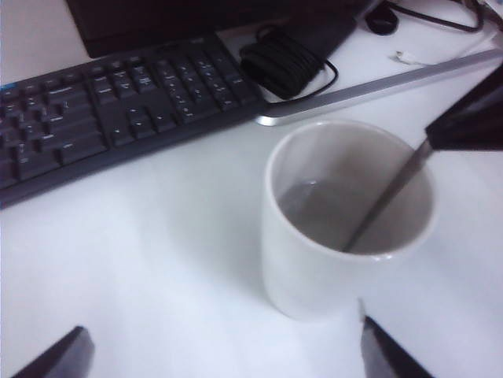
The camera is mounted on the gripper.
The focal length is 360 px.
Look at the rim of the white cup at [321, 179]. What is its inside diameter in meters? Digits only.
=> 0.078
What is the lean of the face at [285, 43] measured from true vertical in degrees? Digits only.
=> 78
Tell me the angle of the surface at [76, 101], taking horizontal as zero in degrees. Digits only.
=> 2
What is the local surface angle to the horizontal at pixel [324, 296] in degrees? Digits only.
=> 89
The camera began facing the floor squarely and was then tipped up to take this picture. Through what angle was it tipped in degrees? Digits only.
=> 34
